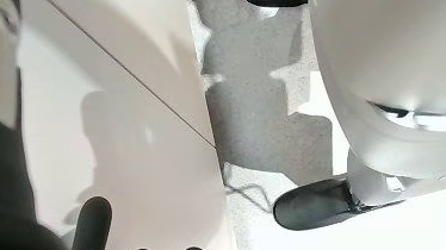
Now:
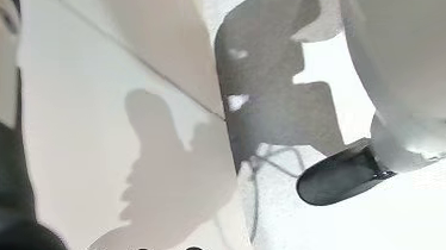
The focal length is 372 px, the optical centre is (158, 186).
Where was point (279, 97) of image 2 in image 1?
[267, 126]
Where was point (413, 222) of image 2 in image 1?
[399, 249]
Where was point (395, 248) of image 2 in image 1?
out of view
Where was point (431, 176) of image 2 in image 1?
[414, 204]
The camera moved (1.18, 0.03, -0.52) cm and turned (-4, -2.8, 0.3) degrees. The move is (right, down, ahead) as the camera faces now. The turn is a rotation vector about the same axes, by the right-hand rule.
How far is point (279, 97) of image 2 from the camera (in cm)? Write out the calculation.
Same point in image 1: (267, 126)
Lens distortion: small
With the camera's turn undone = (267, 126) rotated by (4, 2.8, -0.3) degrees = (288, 97)
Parallax in x = 288 - 279 = 9 px, too small to triangulate
Depth by eye ≈ 57.3 cm
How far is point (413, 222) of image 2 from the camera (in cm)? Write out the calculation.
Same point in image 1: (399, 249)
Lens distortion: too large to triangulate
Depth by eye ≈ 50.8 cm
